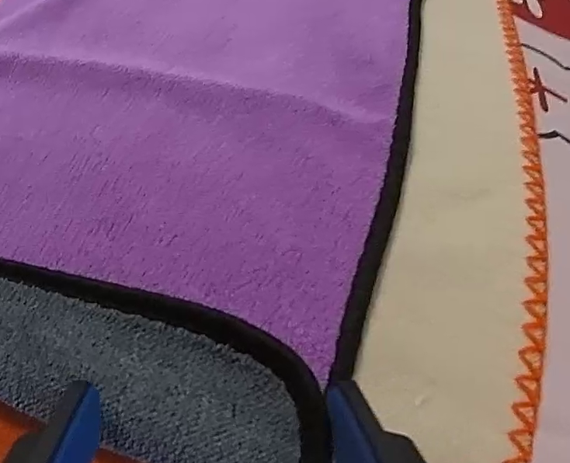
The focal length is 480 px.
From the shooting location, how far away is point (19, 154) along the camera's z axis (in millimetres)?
186

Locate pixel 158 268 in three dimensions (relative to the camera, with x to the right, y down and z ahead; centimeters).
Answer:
(-4.3, 1.2, 15.8)

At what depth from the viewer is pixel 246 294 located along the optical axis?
0.15m

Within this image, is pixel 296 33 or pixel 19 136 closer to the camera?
pixel 19 136

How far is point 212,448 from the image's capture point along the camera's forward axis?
0.12 meters

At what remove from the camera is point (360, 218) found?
0.566ft

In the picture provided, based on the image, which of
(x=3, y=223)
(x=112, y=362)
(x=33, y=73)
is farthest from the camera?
(x=33, y=73)

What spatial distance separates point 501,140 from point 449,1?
12.7 centimetres

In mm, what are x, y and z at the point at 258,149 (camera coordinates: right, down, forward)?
(-10, -33, 188)

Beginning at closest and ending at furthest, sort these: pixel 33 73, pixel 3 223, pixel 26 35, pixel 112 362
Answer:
1. pixel 112 362
2. pixel 3 223
3. pixel 33 73
4. pixel 26 35

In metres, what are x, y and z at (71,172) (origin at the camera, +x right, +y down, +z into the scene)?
(-0.087, -0.026, 0.180)

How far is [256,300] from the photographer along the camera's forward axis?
0.501ft

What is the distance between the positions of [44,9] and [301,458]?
0.949 ft

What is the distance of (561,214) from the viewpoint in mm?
186

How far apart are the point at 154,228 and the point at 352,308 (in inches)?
2.95

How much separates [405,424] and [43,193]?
0.524 feet

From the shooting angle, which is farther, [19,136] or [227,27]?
[227,27]

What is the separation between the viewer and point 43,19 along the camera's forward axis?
0.802ft

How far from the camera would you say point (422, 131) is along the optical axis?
0.671 ft

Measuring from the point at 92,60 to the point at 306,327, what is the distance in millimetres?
174

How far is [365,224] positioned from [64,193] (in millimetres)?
117

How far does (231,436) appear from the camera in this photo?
116mm

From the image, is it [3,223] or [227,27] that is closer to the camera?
[3,223]
